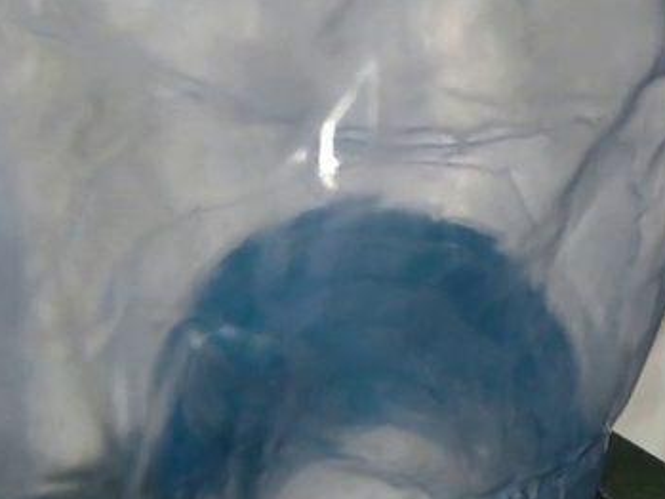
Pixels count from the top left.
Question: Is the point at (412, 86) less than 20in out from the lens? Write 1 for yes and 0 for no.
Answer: 1

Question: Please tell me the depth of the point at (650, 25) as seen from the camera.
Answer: About 9.9in

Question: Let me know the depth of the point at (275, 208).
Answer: About 9.8in

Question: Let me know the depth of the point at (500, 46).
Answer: About 10.3in

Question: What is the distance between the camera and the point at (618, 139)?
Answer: About 9.6in

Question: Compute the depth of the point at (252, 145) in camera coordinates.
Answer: About 10.5in

